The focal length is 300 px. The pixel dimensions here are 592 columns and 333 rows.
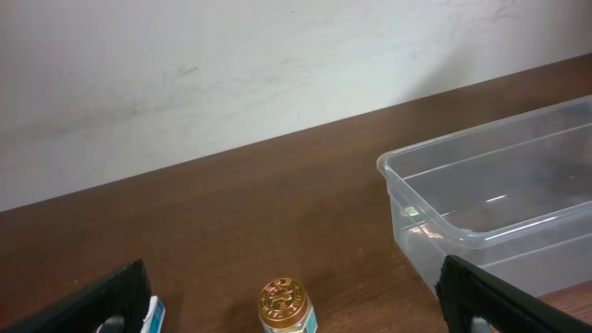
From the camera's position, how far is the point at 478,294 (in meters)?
0.075

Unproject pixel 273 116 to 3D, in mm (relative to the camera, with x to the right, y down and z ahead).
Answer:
(-49, -103, 610)

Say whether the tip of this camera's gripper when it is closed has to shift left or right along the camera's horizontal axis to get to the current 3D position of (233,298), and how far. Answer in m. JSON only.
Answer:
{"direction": "left", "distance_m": 0.064}

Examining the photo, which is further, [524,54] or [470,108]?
[524,54]

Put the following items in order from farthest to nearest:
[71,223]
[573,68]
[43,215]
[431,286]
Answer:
[573,68] → [43,215] → [71,223] → [431,286]

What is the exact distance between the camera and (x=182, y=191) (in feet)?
1.657

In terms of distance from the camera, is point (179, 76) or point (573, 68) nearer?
point (179, 76)

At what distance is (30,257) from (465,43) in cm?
86.6

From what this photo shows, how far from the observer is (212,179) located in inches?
20.64

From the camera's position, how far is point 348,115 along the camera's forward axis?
0.647 m

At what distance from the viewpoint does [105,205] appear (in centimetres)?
51.3

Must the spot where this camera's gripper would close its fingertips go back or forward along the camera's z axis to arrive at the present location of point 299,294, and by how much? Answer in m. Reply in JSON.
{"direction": "forward", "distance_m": 0.132}

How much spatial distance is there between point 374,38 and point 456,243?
0.492 metres

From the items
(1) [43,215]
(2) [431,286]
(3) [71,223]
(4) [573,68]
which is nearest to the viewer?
(2) [431,286]

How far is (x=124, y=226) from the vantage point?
0.449 m

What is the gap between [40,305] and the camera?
34.1 centimetres

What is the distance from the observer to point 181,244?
388 millimetres

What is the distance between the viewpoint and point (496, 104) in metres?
0.571

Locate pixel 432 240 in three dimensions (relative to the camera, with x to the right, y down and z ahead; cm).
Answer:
(10.5, 5.7, 23.4)

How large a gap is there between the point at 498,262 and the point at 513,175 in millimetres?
169

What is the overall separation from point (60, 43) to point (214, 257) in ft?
1.427

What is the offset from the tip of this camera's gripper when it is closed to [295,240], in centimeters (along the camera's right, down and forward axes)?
(-0.2, 5.3, 26.2)

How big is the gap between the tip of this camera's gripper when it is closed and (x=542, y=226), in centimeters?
20.0

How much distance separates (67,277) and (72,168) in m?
0.272

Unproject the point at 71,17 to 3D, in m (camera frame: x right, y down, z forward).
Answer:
(-0.356, -0.236, 0.468)

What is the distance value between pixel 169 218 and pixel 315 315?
27.7 cm
